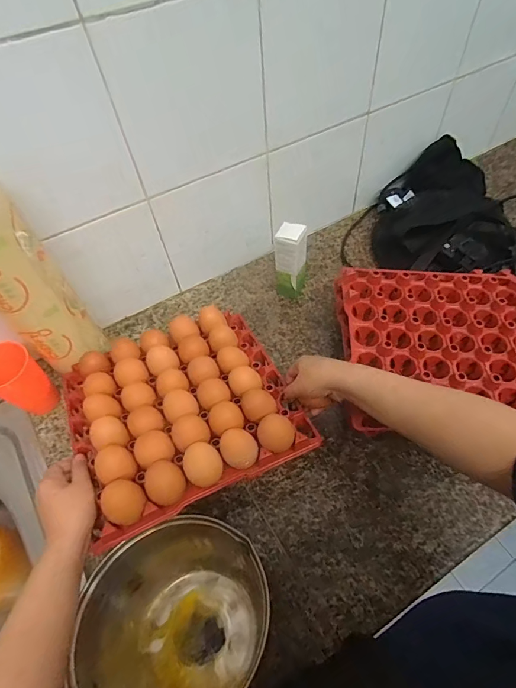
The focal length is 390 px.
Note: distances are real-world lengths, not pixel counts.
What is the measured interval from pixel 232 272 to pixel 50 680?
641mm

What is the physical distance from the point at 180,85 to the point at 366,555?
2.296ft

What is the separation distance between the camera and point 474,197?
2.447 ft

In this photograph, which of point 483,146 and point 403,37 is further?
point 483,146

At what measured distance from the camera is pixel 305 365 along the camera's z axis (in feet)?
1.57

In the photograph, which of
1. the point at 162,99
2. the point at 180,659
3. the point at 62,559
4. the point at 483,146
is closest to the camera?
the point at 62,559

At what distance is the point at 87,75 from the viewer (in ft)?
1.55

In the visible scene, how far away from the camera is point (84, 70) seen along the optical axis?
0.47 m

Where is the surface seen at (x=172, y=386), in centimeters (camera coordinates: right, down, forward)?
(-11.5, 6.1, 54.3)

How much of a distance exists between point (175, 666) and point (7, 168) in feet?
1.97

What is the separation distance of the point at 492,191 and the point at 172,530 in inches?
36.69

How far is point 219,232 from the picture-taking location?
0.71 metres

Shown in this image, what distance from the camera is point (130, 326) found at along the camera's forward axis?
73.0cm

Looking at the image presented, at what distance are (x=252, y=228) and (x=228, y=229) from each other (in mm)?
52

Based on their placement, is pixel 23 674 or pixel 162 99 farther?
pixel 162 99

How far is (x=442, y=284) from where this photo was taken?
622mm

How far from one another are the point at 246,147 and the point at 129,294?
310 millimetres

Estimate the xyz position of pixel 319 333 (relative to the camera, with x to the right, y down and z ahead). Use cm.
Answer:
(11.0, -1.5, 69.1)

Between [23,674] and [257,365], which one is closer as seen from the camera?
[23,674]

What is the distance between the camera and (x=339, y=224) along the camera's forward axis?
835 millimetres

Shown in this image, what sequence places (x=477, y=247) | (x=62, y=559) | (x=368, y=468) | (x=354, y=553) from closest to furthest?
(x=62, y=559), (x=354, y=553), (x=368, y=468), (x=477, y=247)

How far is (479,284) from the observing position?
61.8cm

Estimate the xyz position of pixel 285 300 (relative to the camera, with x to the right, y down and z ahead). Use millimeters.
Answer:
(53, -78, 742)
